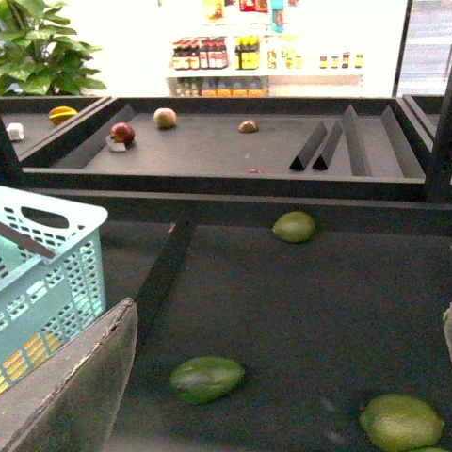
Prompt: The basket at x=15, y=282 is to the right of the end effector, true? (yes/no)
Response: no

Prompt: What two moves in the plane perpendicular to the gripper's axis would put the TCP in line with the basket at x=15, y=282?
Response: left: 26.6 cm / down: 17.4 cm

